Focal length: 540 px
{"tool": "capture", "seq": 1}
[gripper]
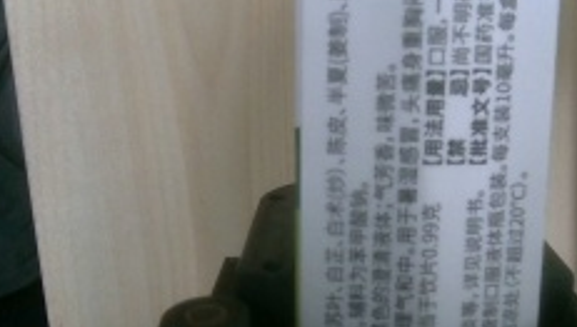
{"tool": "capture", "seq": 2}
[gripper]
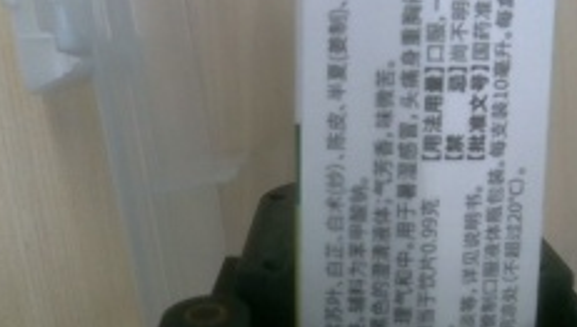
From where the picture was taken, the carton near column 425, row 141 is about 2.6 inches away.
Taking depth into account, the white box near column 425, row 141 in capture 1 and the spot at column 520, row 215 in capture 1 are 0.6 inches apart.
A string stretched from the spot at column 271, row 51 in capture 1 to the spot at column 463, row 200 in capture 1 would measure 4.9 inches.
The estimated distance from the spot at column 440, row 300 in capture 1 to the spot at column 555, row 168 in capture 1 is 5.4 inches.
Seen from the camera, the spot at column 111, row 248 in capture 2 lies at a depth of 8.7 inches.
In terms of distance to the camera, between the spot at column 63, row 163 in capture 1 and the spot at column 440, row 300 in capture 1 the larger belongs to the spot at column 63, row 163 in capture 1.
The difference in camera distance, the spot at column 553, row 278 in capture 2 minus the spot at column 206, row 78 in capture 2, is -5.4 inches.
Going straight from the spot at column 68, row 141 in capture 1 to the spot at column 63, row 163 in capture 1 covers 0.3 inches.
